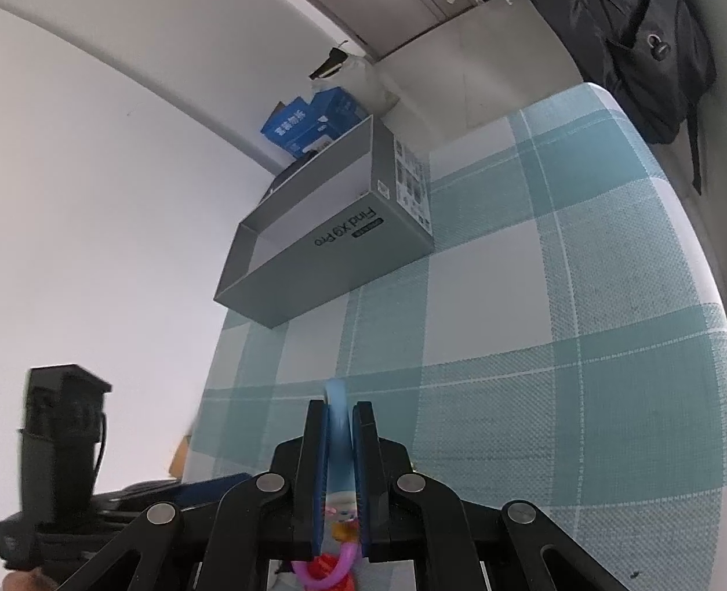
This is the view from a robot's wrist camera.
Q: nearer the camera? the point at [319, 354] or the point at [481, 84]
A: point at [319, 354]
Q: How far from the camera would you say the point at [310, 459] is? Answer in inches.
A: 3.3
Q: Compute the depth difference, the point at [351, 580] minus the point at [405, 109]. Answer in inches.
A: -48.9
